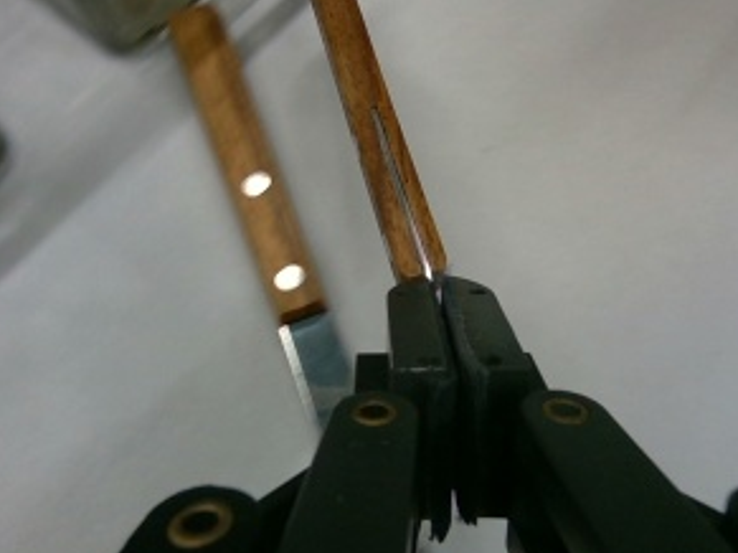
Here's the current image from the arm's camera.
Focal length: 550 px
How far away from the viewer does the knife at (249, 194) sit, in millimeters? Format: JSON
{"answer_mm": 143}
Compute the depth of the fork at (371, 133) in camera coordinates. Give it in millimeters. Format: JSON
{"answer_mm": 107}
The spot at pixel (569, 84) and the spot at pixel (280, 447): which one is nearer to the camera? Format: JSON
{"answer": "spot at pixel (280, 447)"}
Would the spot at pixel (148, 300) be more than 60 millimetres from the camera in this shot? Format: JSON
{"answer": true}
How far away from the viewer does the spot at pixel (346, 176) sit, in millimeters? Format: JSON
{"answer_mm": 157}
